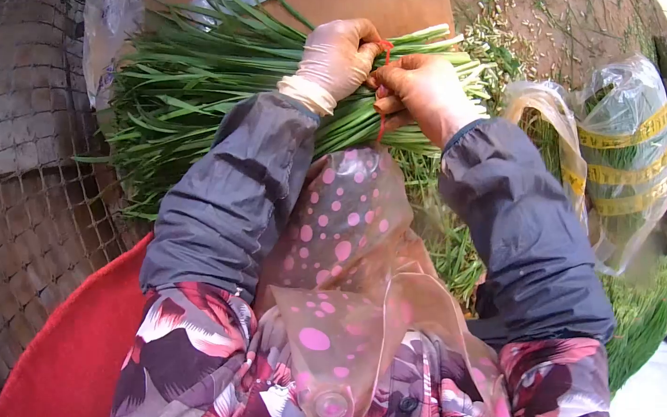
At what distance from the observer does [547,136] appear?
63.5 centimetres

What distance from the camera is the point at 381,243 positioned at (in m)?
0.332

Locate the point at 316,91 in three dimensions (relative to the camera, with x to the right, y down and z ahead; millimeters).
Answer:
(-16, -100, 235)

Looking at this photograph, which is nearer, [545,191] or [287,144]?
[545,191]

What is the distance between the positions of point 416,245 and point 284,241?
0.976 feet

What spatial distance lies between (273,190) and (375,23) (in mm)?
269

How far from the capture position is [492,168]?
180 millimetres

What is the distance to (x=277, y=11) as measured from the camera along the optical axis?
315 millimetres

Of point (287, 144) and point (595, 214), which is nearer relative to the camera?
point (287, 144)

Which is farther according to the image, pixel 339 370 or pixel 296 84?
pixel 296 84

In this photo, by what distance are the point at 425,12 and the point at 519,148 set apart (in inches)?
10.27

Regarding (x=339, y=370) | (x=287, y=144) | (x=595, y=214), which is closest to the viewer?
(x=339, y=370)

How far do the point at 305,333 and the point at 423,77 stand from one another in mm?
228

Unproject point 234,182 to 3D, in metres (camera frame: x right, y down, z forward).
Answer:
(-0.079, -0.021, 0.220)

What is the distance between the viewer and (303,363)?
0.549ft

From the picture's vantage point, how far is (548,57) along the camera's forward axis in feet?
1.916

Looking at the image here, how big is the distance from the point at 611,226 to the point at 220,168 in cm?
106.4

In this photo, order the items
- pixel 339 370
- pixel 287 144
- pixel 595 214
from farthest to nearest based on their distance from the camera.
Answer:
1. pixel 595 214
2. pixel 287 144
3. pixel 339 370

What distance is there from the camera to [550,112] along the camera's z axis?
1.655 ft

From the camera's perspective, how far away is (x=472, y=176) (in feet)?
0.621

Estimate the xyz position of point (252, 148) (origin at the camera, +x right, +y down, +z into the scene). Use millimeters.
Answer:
(-62, -45, 210)

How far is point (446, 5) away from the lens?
319 mm

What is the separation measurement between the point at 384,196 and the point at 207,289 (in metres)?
0.199
